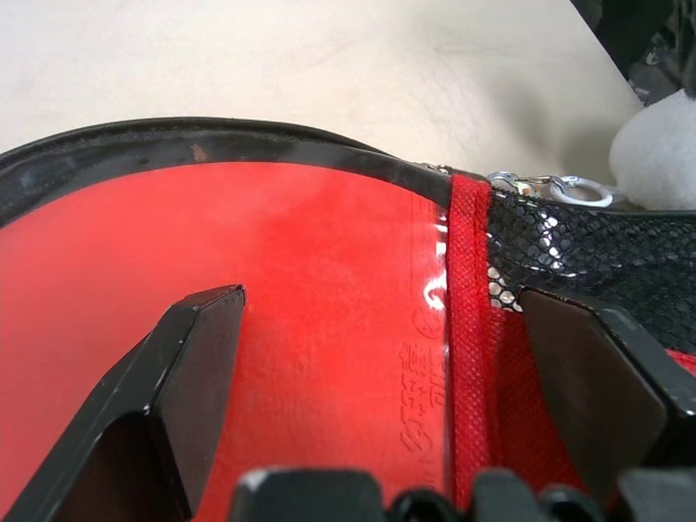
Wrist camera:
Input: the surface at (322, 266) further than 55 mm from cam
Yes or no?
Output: yes
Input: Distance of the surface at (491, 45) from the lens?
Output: 217 mm
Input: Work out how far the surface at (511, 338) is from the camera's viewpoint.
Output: 104 mm
